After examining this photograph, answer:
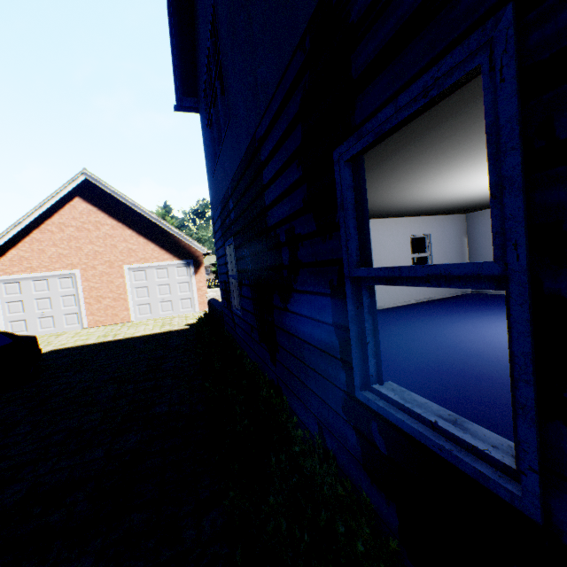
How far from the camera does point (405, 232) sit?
10531 millimetres

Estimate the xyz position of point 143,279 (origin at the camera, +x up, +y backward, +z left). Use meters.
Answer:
(0.22, -15.38, 7.62)

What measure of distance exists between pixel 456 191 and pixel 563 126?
23.4 feet

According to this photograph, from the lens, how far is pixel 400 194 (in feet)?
21.0

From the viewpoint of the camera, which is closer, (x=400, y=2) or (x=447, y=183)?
(x=400, y=2)

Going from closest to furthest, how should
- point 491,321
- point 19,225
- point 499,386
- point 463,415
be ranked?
1. point 463,415
2. point 499,386
3. point 491,321
4. point 19,225

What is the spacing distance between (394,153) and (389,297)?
7.34 metres

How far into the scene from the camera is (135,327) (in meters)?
14.0

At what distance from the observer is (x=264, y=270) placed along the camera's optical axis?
3.61 meters

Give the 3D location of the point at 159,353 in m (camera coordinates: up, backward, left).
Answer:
(-2.29, -9.21, 4.02)

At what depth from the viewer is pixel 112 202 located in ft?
48.5

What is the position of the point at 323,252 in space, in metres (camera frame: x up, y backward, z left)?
(0.23, -2.09, -0.30)

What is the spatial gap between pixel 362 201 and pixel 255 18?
2501 mm

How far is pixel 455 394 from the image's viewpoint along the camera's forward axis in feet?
12.0

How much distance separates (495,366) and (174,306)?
48.9 ft

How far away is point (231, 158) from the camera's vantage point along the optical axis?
4.76 meters

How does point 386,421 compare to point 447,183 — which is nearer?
point 386,421

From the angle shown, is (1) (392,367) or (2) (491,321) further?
(2) (491,321)

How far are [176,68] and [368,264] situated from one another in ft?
27.8

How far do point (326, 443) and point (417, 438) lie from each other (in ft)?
4.22

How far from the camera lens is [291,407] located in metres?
3.30

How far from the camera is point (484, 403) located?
3.39 meters

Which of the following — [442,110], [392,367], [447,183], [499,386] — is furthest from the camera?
[447,183]
